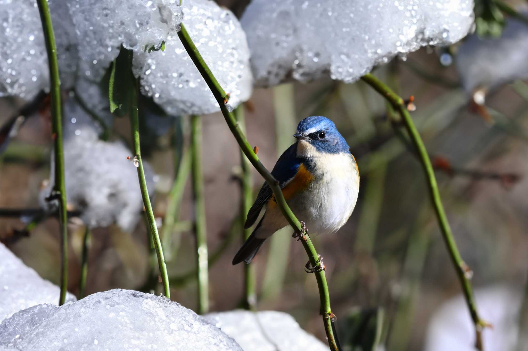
(1) Can you tell me whether the thin green stem seen at [267, 178] or the small bird seen at [308, 185] is closer to the camera?
Solution: thin green stem
(2) Ignore everything else; how wide is the bare twig seen at [435, 200] in m? Number only.
Solution: 0.007
(3) Report the depth value at the bare twig seen at [435, 200]. Measure in m. Number only.
Solution: 0.630
(4) What's the as-the-crow-flies distance from the thin green stem seen at [267, 178] to the bare twig seen at [435, 200] in m? Number only.
Solution: 0.222
